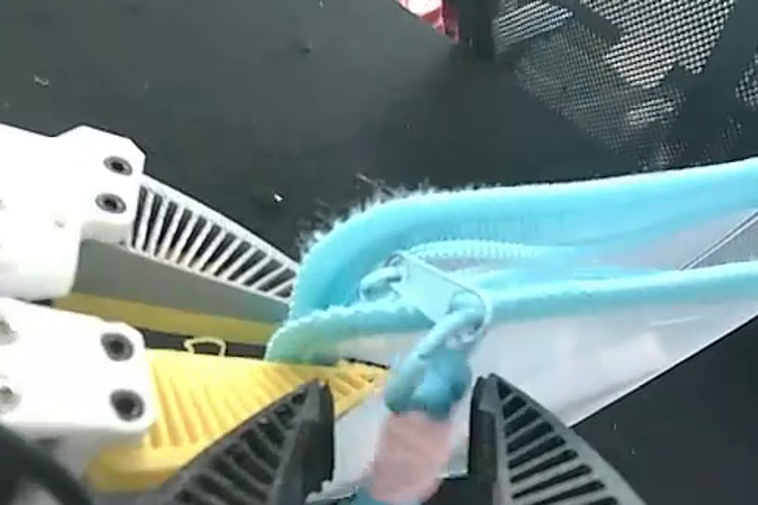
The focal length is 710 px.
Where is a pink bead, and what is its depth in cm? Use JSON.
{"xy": [415, 441], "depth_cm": 14.8}
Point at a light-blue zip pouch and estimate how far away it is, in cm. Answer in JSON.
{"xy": [591, 286], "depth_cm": 14.3}
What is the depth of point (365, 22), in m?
0.60
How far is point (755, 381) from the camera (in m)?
0.39
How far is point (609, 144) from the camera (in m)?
0.53
